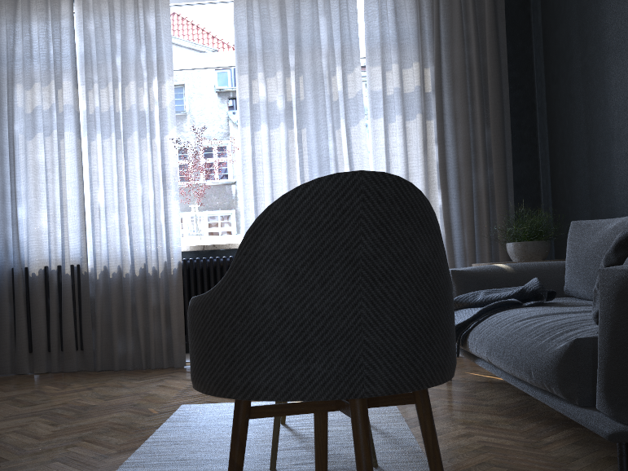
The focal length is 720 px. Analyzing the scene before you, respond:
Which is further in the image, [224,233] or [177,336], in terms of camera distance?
[224,233]

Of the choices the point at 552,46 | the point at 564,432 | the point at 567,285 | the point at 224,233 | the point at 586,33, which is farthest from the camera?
the point at 224,233

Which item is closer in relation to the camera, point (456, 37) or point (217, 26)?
point (456, 37)

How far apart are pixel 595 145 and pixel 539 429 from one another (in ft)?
6.71

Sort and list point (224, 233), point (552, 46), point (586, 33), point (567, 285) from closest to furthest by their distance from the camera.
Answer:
1. point (567, 285)
2. point (586, 33)
3. point (552, 46)
4. point (224, 233)

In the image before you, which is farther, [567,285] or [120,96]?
[120,96]

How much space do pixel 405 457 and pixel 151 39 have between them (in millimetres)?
3673

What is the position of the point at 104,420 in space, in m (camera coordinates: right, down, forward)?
(-0.93, 0.82, 3.13)

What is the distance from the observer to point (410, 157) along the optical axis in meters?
4.90

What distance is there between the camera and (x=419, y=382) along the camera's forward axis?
152 cm

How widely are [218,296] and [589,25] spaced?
338 cm

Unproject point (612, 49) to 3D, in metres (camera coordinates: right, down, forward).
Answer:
(1.54, -0.96, 3.84)

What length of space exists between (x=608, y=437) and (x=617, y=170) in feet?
8.16

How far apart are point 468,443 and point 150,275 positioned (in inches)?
115

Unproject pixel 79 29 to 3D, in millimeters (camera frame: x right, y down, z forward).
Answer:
(-1626, -1425, 4990)

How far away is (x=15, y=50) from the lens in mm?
5014

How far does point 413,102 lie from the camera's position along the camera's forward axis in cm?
492

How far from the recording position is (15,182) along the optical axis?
4.93 m

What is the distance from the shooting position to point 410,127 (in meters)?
4.91

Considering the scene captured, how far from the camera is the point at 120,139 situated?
4912mm

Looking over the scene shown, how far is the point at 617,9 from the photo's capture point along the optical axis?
12.4ft

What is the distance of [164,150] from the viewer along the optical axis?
4.91 metres

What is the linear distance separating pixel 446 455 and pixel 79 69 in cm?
382
